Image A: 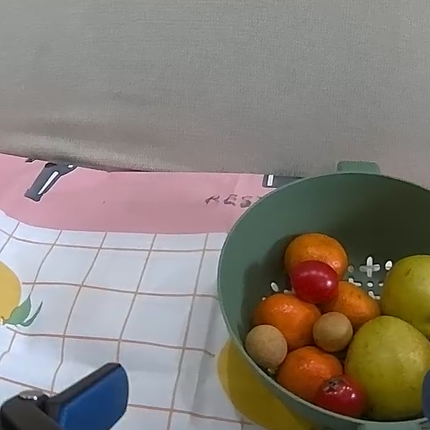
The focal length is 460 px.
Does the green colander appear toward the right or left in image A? Right.
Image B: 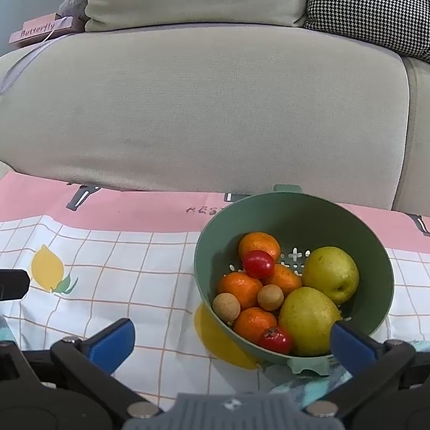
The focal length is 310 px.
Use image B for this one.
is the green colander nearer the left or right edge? Right.
